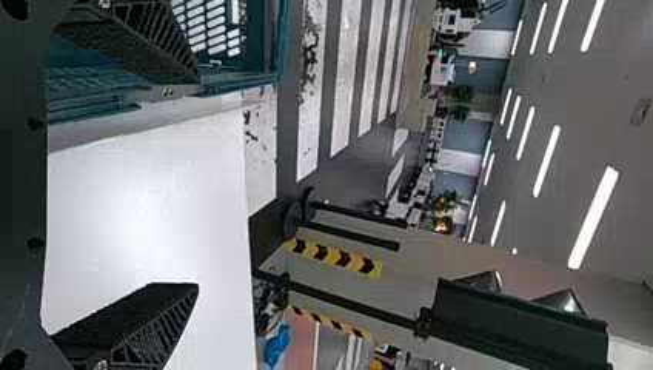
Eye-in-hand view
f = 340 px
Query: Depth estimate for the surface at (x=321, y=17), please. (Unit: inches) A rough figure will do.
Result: 98 inches.
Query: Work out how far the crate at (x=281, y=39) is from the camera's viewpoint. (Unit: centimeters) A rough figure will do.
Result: The camera is 34 centimeters from the crate at (x=281, y=39).
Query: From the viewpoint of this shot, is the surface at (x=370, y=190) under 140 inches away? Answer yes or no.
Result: No
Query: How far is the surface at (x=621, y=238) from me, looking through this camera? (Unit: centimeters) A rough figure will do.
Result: Close to 300 centimeters.
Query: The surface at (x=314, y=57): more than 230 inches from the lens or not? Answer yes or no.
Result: No
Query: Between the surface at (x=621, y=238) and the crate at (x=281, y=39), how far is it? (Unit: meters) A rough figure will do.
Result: roughly 3.85 meters
